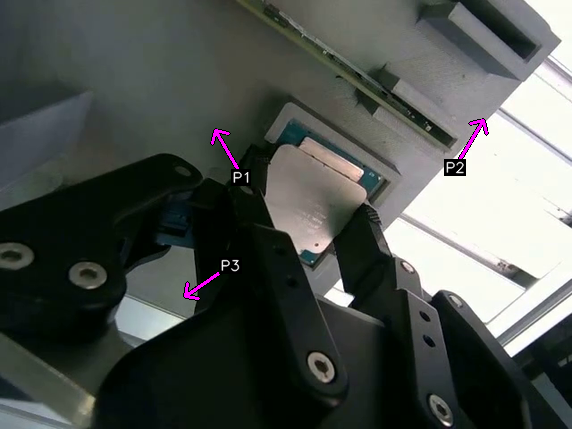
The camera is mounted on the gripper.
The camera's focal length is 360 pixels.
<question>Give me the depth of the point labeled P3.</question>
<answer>About 7.6 inches.</answer>
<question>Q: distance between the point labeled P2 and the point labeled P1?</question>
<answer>My estimate is 4.4 inches.</answer>
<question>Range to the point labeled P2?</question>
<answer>5.7 inches.</answer>
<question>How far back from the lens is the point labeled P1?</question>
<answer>Close to 5.9 inches.</answer>
